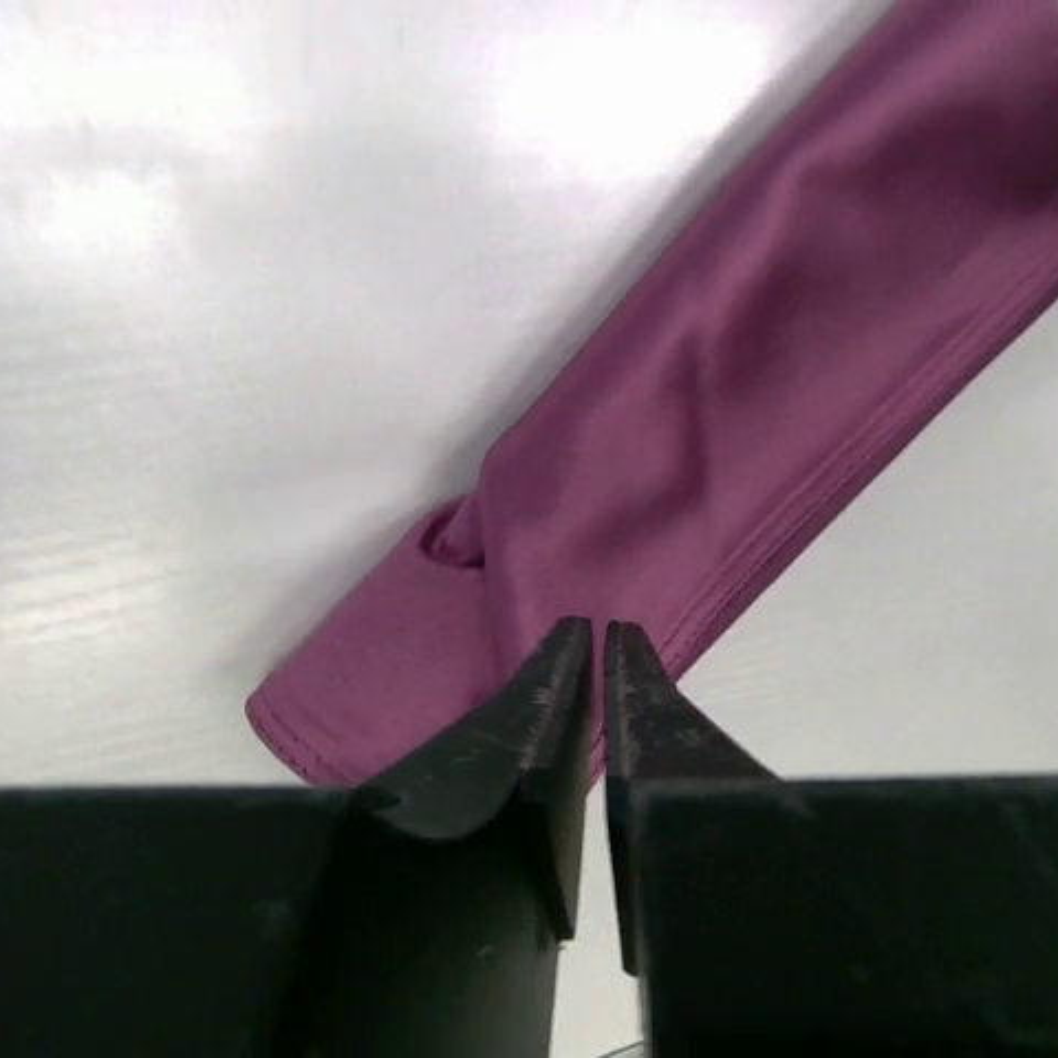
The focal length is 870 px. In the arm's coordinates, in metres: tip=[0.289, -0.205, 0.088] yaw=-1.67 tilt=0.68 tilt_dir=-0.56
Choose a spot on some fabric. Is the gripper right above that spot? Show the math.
Fabric: pixel (937, 192)
Where the gripper would land: (524, 544)
Offset right in the picture ~ 0.106 m
Offset up in the picture ~ 0.079 m
Picture right, in the arm's axes = (cos(yaw), sin(yaw)) = (cos(-1.67), sin(-1.67)) = (-0.099, -0.995)
Picture up, in the arm's axes = (-sin(yaw), cos(yaw)) = (0.995, -0.099)
Move = offset right * picture right + offset up * picture up = 0.106 * (-0.099, -0.995) + 0.079 * (0.995, -0.099) = (0.068, -0.113) m
New position = tip + move = (0.289, -0.205) + (0.068, -0.113) = (0.357, -0.318) m
Distance to move = sqrt(0.068**2 + (-0.113)**2) = 0.132 m
Lined up (within 0.02 m)? 0.132 >= 0.02, so no
